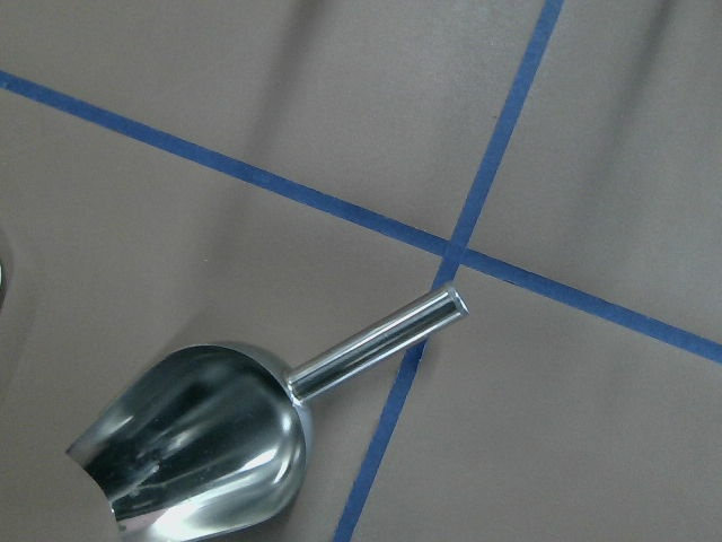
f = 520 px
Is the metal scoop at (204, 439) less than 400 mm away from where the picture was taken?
Yes
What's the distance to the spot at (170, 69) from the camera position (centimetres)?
30.5 cm
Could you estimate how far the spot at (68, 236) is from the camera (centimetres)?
30.9 cm
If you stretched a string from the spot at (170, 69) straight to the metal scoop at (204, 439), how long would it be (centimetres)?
21.3 cm
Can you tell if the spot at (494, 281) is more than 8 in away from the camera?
Yes
